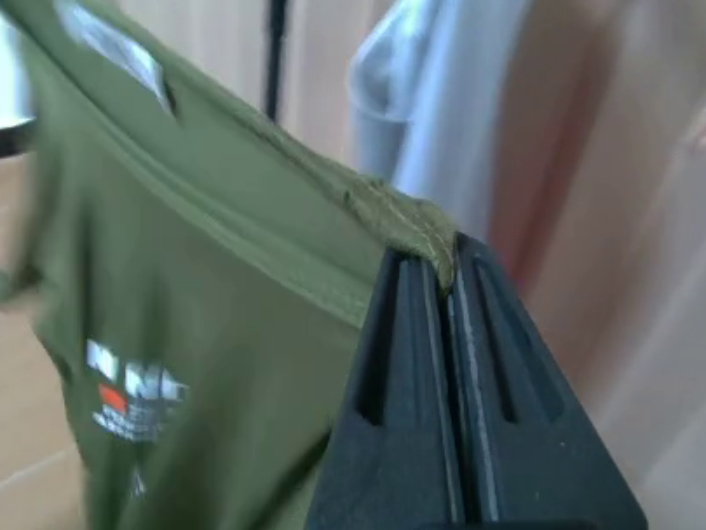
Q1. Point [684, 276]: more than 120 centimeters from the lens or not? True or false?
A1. False

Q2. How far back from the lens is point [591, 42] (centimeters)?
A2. Approx. 61.5 centimeters

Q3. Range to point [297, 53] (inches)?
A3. Approx. 37.0 inches

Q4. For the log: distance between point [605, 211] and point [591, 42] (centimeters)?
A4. Approx. 19.7 centimeters

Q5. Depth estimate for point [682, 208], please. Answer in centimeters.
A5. Approx. 61.4 centimeters

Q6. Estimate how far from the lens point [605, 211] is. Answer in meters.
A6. Approx. 0.677 meters

